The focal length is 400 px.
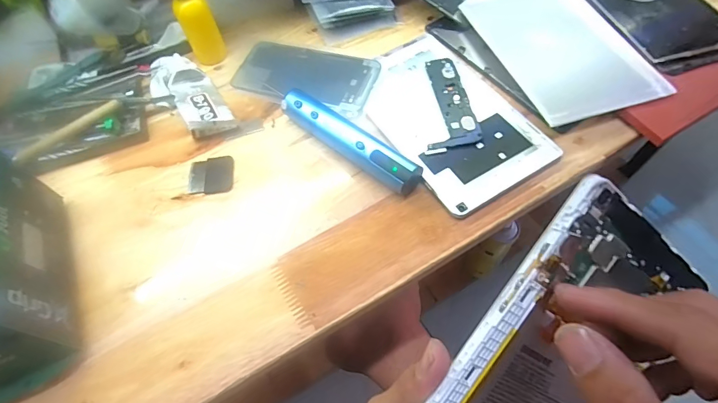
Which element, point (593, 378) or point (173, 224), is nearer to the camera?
point (593, 378)

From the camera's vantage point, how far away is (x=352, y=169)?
367 millimetres

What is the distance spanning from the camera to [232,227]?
346 millimetres

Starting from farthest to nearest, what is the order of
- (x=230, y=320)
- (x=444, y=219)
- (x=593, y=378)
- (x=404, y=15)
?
(x=404, y=15), (x=444, y=219), (x=230, y=320), (x=593, y=378)

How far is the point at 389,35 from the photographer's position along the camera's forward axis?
44.9 cm

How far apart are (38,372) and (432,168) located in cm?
33.8

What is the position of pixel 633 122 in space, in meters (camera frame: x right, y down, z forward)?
(0.250, -0.072, 0.362)

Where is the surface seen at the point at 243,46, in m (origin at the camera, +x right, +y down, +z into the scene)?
(-0.134, -0.179, 0.459)

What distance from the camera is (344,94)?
0.400 m

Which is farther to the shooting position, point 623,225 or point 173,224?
point 173,224

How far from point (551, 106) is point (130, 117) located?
40.9 centimetres

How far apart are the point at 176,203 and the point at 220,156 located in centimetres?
6.0

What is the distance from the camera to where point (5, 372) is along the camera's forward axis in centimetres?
26.6

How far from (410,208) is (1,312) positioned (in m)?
0.283

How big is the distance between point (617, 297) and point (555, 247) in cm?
3.0

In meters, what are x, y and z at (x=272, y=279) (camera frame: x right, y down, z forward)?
(-0.070, 0.063, 0.319)

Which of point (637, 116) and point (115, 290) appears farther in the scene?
point (637, 116)

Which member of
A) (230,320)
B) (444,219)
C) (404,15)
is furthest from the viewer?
(404,15)

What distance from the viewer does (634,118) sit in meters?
0.362

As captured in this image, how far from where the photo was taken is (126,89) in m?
0.412

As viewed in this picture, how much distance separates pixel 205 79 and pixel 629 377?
43.0cm

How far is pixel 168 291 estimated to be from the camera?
1.050 feet

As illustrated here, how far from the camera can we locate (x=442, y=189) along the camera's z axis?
1.137 feet
